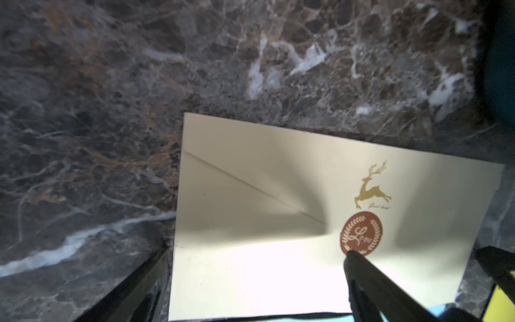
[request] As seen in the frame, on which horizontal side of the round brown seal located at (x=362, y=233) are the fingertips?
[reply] left
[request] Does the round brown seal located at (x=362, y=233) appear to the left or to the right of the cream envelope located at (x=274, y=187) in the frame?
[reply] right
